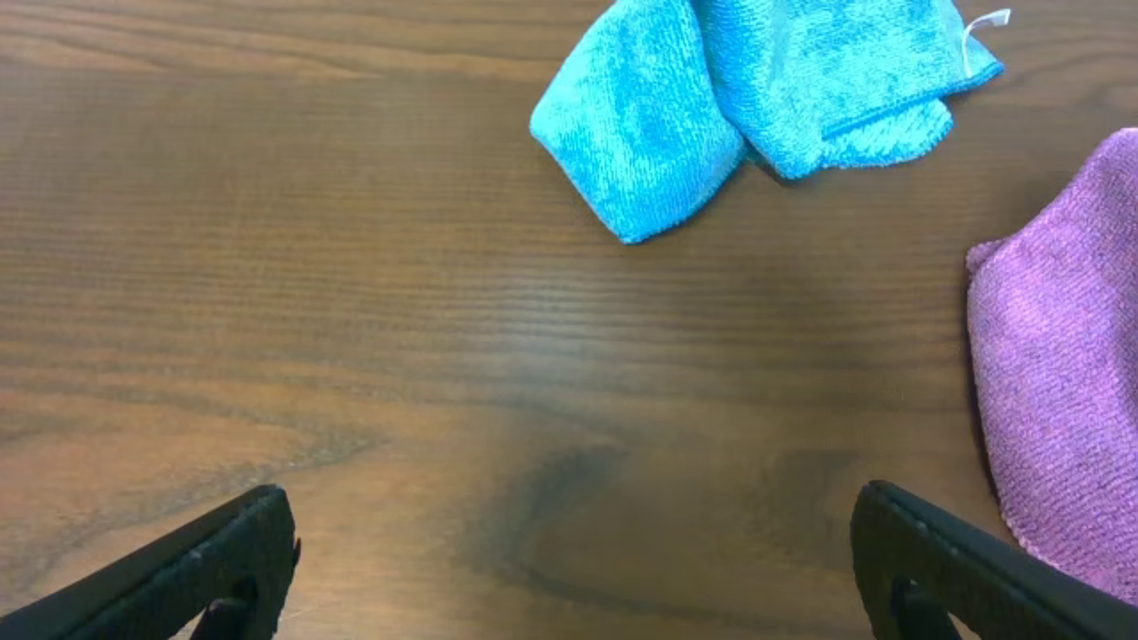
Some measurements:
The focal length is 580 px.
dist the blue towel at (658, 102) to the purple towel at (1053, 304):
15.0 cm.
